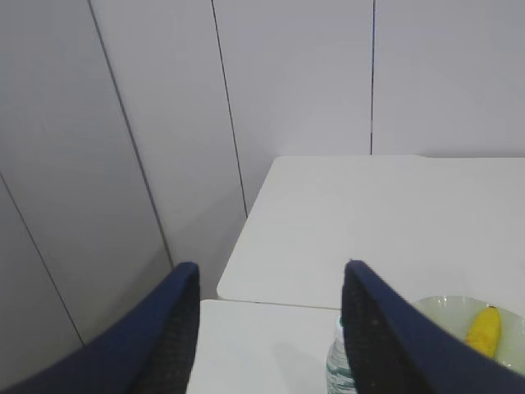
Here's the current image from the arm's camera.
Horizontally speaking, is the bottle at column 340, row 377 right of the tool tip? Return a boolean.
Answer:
true
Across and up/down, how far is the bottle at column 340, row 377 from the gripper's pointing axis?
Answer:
7.8 centimeters right / 27.5 centimeters down
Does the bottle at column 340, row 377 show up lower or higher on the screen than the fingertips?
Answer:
lower
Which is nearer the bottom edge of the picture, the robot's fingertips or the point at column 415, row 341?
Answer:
the point at column 415, row 341
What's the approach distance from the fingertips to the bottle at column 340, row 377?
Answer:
22.8 centimeters
